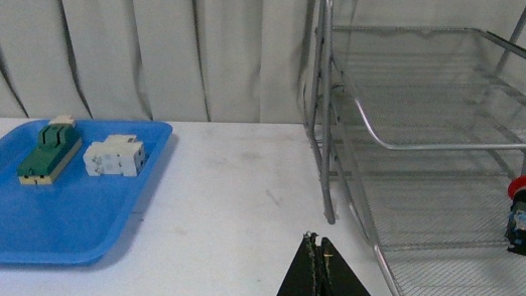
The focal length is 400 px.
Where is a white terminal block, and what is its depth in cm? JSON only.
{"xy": [115, 157], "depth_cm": 56.0}
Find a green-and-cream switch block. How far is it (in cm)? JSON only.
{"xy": [48, 153], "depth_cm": 57.1}
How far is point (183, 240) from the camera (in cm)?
48.1
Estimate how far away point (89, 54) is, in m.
0.648
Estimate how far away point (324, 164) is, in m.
0.527
